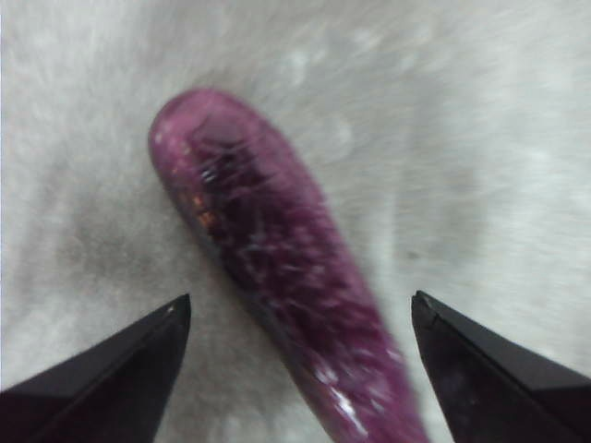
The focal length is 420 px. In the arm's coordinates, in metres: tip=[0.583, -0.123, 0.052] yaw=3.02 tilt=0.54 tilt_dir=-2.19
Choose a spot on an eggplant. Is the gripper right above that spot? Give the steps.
Eggplant: at (277, 268)
Where the gripper would land: (302, 307)
Error right in the picture ≈ -0.009 m
Error up in the picture ≈ 0.012 m
Picture right, in the arm's axes = (cos(yaw), sin(yaw)) = (cos(3.02), sin(3.02)) = (-0.993, 0.121)
Picture up, in the arm's axes = (-sin(yaw), cos(yaw)) = (-0.121, -0.993)
Move = error right × picture right + error up × picture up = -0.009 × (-0.993, 0.121) + 0.012 × (-0.121, -0.993) = (0.007, -0.013) m
Target = tip + move = (0.583, -0.123) + (0.007, -0.013) = (0.590, -0.136) m
Length of the move = √(0.007² + (-0.013)²) = 0.015 m
Lined up (within 0.02 m)? 0.015 < 0.02, so yes
